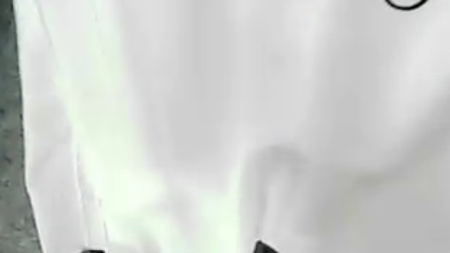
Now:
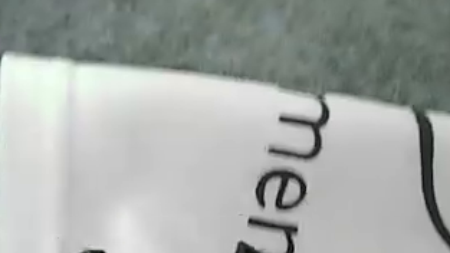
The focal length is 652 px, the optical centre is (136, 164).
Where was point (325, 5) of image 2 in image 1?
out of view
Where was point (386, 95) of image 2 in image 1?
out of view
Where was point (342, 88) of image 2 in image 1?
out of view
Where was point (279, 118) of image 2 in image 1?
out of view
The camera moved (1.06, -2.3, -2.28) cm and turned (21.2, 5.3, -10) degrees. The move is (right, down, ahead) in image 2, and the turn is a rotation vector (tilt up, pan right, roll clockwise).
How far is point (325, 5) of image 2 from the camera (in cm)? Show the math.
In image 1: out of view, so can't triangulate
Estimated depth ≈ 17.4 cm
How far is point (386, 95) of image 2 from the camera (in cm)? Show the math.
In image 1: out of view, so can't triangulate
Estimated depth ≈ 17.5 cm
